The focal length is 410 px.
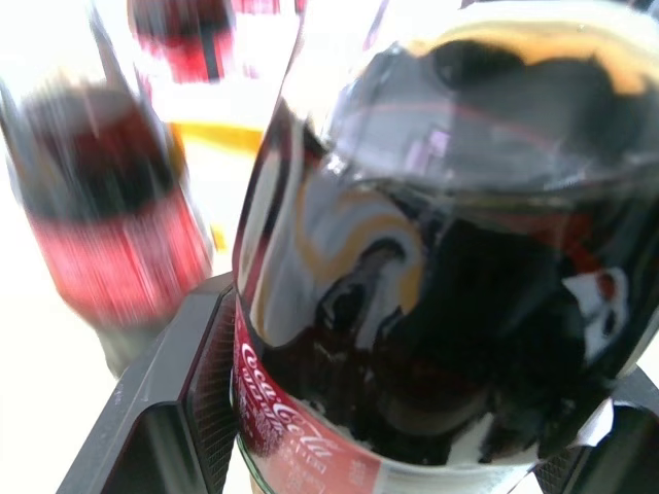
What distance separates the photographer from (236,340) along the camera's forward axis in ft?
0.22

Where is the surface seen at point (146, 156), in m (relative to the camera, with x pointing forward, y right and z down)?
(0.116, -0.052, -0.027)

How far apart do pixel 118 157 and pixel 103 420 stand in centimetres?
7.7

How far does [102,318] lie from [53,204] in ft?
0.14

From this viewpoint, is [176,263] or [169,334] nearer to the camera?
[169,334]

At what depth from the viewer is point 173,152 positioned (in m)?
0.13

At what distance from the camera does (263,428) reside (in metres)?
0.06

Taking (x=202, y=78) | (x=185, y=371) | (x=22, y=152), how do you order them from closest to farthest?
(x=185, y=371)
(x=22, y=152)
(x=202, y=78)

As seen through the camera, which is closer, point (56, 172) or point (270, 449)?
point (270, 449)

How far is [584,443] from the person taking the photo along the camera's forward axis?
6.1 centimetres

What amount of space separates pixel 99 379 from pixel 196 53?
6.44 inches

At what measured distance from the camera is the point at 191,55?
7.15 inches

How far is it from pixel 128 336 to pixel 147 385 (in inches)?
3.59

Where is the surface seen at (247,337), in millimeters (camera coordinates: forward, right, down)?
(61, -12, 13)

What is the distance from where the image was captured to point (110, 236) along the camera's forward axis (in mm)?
116

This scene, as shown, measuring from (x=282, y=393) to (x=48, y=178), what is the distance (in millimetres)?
91

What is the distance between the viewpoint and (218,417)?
0.219 feet

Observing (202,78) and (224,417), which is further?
(202,78)

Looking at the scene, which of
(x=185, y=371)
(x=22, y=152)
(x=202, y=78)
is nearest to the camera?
(x=185, y=371)

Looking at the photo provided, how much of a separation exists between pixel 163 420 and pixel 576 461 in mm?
63

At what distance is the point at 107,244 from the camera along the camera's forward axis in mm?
117

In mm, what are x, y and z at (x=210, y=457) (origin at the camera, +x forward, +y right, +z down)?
(65, -19, 34)

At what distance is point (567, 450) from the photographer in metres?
0.06
